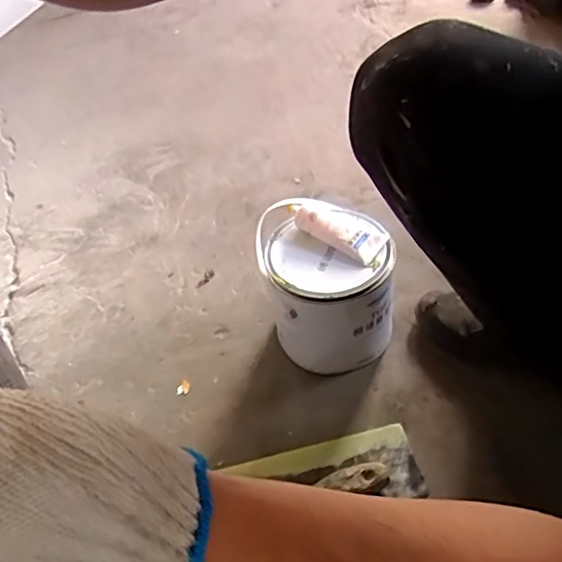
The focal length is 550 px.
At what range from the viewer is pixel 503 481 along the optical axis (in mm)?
613

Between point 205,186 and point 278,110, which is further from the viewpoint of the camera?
point 278,110

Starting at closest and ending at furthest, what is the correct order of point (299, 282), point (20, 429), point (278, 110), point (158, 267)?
point (20, 429), point (299, 282), point (158, 267), point (278, 110)

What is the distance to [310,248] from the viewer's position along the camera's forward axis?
682 mm

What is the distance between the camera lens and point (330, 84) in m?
1.291

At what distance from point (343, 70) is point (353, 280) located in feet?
2.786

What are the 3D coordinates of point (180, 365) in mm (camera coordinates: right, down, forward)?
(-139, 117, 765)

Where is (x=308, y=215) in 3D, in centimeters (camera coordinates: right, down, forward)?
(3.4, -8.1, 68.7)

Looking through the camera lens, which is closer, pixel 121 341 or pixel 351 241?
pixel 351 241

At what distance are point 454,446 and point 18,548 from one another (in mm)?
605

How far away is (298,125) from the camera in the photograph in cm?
118.0

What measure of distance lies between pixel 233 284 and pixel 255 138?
38.5cm

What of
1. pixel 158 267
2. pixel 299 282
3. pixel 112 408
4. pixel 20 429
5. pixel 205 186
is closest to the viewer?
pixel 20 429

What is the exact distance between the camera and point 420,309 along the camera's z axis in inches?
29.53

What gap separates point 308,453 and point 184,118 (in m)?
0.750

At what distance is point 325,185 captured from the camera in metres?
1.025

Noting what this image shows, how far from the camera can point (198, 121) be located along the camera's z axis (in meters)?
1.138

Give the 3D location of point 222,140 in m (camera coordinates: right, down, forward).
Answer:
(-0.121, -0.288, 1.135)

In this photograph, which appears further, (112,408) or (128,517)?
(112,408)

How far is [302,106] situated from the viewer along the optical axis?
1.217 meters

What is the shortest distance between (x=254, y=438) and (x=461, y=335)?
11.48 inches

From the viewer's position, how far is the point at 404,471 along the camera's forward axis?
24.79 inches

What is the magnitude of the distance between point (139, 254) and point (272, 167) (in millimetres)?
325
